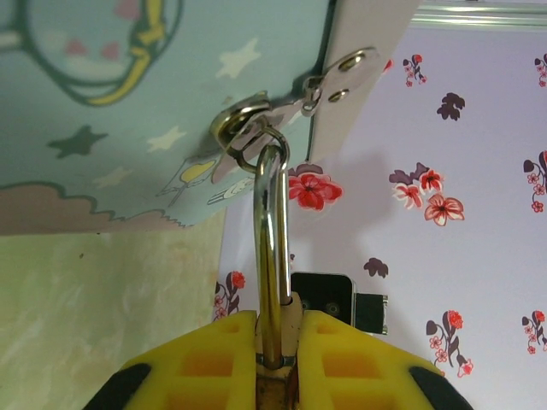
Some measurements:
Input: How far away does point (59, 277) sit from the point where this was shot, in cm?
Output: ~16.8 centimetres.
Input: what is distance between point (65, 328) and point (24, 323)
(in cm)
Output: ~3.0 centimetres.
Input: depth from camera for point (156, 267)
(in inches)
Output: ~11.3 inches.
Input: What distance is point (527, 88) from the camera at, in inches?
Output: ~24.6 inches.
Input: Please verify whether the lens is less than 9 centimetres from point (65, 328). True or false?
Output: False.
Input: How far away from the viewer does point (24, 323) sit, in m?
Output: ~0.148 metres.
